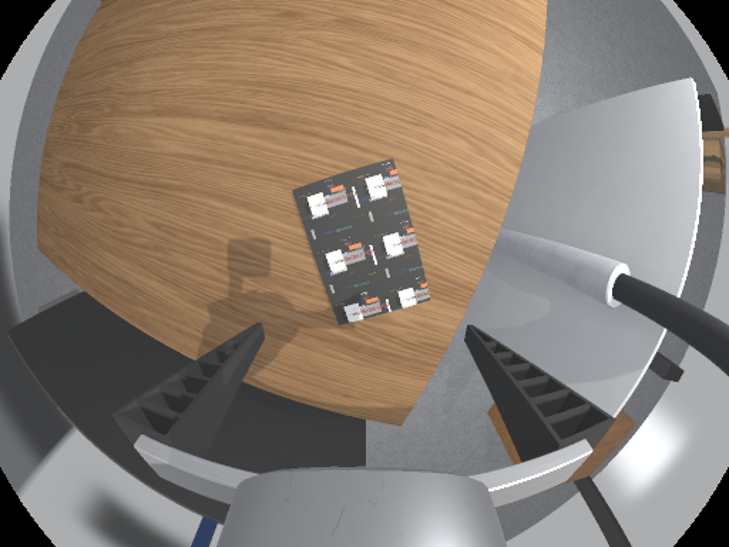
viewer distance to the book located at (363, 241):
0.30 metres.
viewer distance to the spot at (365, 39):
0.24 metres.
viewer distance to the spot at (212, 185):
0.29 metres.
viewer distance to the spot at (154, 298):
0.34 metres.
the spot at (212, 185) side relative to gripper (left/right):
Left.
